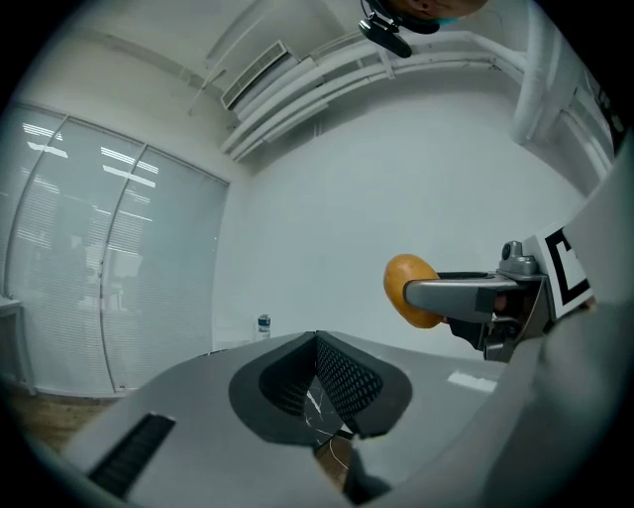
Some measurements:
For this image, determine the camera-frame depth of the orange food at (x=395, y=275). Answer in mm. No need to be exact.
roughly 151 millimeters
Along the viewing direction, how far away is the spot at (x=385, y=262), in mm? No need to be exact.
roughly 791 millimeters
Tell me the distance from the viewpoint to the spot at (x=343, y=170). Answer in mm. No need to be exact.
roughly 1069 millimeters
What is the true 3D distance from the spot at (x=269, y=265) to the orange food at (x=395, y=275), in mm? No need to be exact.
roughly 1284 millimeters
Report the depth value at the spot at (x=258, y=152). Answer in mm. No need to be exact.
roughly 2020 millimeters
